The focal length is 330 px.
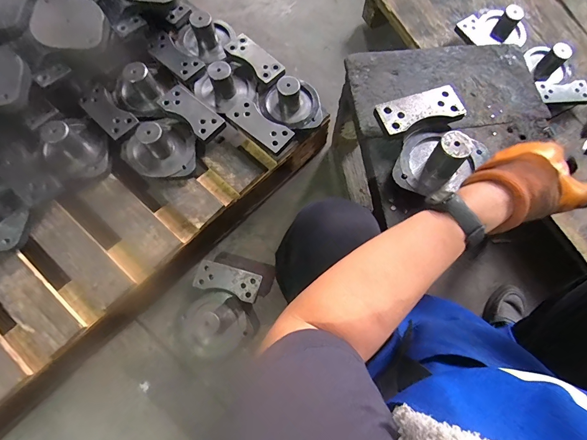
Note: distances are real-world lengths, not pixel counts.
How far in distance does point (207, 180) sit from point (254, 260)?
0.221m

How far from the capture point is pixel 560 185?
0.880 feet

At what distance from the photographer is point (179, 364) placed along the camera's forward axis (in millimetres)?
772

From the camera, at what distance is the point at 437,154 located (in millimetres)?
492

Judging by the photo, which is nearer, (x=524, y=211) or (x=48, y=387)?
(x=524, y=211)

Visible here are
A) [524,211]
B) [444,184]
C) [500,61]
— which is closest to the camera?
[524,211]

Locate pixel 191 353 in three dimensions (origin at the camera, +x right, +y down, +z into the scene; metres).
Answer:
(-0.219, 0.293, 0.757)

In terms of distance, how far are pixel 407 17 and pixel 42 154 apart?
3.177ft

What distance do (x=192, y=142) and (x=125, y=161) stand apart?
142 millimetres

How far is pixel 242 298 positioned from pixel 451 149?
56.1 centimetres

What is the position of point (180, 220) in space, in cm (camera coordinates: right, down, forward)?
(-23.1, 0.1, 71.9)

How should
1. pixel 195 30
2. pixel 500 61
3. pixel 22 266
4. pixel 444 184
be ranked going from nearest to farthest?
1. pixel 444 184
2. pixel 500 61
3. pixel 22 266
4. pixel 195 30

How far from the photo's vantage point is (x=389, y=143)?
21.95 inches

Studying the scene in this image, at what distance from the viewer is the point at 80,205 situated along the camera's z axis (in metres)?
0.735

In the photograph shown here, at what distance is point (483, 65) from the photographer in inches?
24.50

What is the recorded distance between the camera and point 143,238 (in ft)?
2.346

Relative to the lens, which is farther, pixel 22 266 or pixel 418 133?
pixel 22 266

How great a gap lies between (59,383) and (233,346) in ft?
1.161

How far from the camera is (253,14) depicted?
3.602 ft

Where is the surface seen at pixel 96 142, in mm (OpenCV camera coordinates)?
(-426, -171, 780)

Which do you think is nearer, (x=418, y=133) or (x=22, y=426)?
(x=418, y=133)

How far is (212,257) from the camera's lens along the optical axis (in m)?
0.800

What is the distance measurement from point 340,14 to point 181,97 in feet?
2.148
